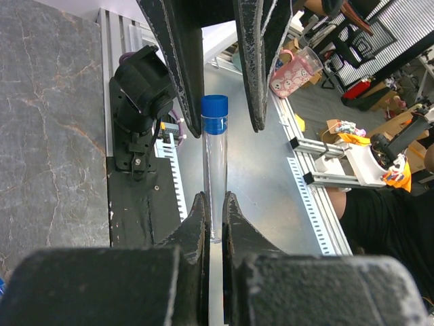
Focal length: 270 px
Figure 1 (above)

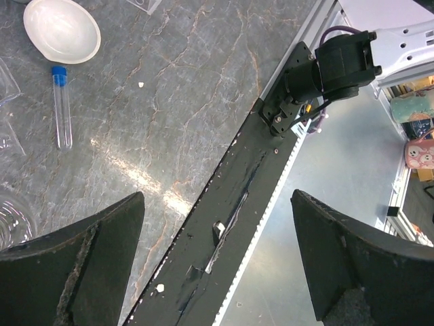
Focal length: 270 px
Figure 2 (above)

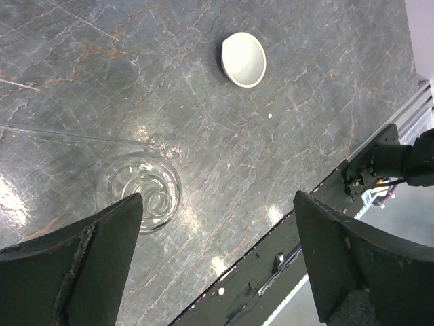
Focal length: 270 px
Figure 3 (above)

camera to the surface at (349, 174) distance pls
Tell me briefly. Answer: Somewhere near 483 millimetres.
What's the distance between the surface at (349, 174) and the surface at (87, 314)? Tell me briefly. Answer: The distance is about 485 millimetres.
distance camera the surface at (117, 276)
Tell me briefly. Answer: Maybe 113 millimetres.
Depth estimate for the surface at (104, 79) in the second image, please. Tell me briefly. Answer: 301 millimetres.
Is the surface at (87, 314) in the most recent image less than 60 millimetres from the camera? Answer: No
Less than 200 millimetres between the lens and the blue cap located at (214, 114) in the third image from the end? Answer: Yes
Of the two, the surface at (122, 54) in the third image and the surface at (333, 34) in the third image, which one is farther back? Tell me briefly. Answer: The surface at (333, 34) in the third image lies farther out.
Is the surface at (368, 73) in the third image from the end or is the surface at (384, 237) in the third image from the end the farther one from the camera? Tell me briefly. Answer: the surface at (368, 73) in the third image from the end
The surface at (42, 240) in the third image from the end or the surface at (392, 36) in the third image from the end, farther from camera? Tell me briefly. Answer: Looks like the surface at (392, 36) in the third image from the end.
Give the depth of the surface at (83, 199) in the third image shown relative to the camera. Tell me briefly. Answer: Looks like 259 millimetres.
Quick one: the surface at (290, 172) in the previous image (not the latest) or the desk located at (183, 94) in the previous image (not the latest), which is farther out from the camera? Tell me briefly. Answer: The surface at (290, 172) in the previous image (not the latest) is farther.
